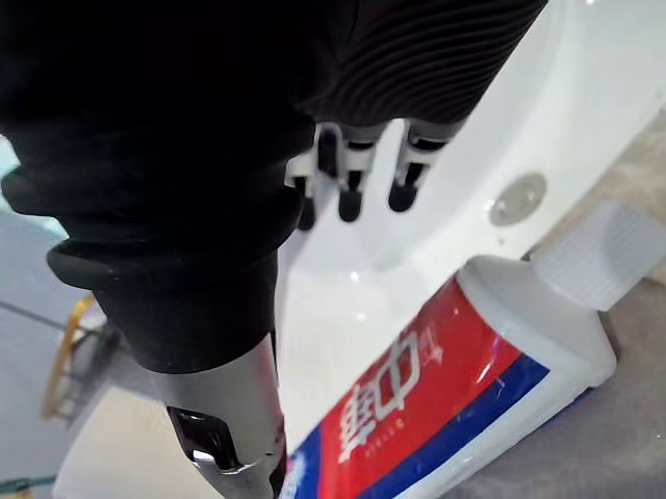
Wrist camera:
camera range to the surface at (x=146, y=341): 7.1 cm.
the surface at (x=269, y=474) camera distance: 10.1 cm.
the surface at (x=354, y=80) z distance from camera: 7.5 cm.
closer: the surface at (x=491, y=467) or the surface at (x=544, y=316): The surface at (x=544, y=316).
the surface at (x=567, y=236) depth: 8.2 cm.
